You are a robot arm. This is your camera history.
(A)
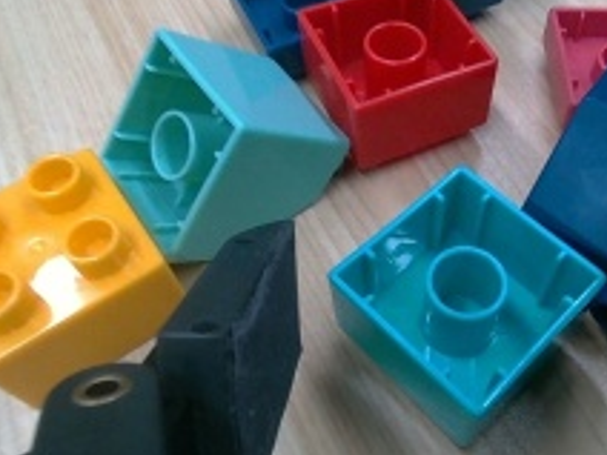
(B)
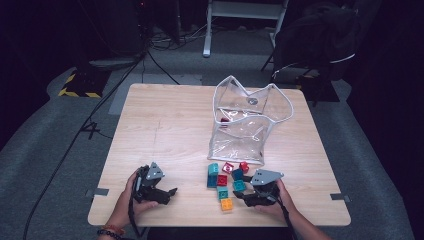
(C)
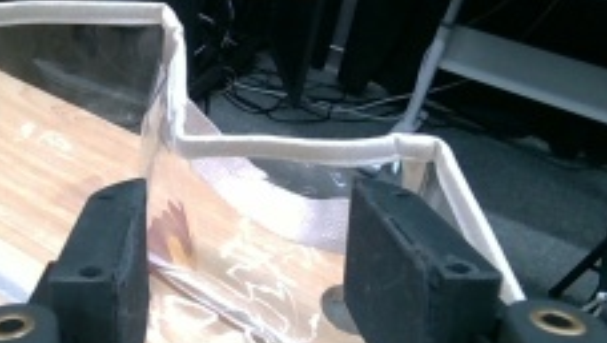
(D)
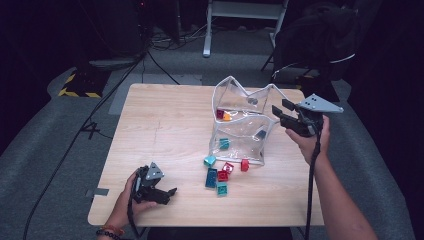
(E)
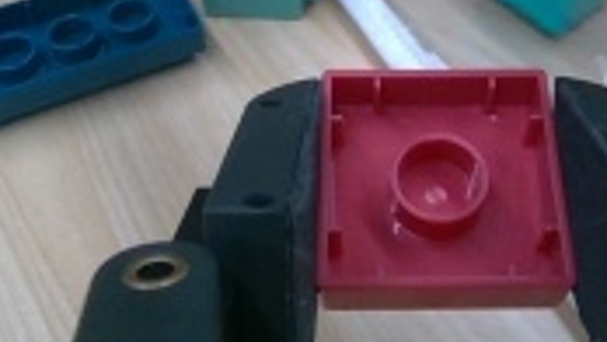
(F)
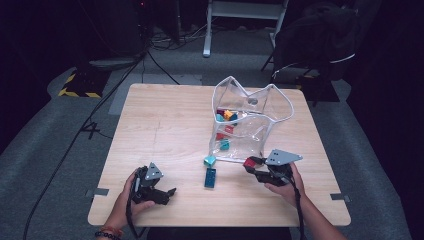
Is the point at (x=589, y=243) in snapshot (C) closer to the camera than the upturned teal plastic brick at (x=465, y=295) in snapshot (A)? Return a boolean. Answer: false
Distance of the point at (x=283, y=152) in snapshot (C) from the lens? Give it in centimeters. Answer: 21.7 cm
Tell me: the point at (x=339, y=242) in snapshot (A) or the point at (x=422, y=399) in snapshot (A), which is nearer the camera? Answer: the point at (x=422, y=399) in snapshot (A)
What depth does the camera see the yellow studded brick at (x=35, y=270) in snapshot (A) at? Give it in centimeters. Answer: 11.0 cm
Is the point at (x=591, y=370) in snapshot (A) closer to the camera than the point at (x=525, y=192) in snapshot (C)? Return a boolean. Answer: true
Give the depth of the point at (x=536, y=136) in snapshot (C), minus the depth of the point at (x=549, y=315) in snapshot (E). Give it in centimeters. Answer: 201.7 cm
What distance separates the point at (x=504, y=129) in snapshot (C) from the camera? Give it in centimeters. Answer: 218.8 cm
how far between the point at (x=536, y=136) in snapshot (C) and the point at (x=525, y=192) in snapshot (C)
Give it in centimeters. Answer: 33.8 cm
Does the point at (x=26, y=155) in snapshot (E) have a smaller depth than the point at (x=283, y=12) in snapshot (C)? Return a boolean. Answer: true
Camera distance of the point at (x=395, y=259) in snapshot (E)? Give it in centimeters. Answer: 9.2 cm
